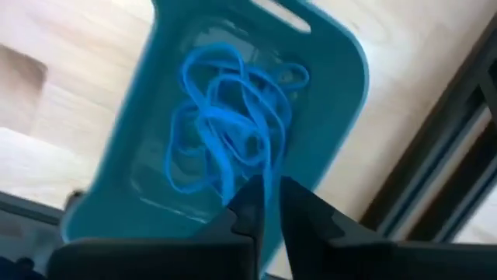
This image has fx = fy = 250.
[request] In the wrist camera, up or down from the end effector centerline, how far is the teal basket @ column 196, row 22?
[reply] 69 millimeters up
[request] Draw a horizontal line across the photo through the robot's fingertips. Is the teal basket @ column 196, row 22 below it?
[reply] No
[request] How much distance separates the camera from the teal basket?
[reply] Roughly 148 millimeters
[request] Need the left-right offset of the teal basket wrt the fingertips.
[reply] 42 millimeters to the left
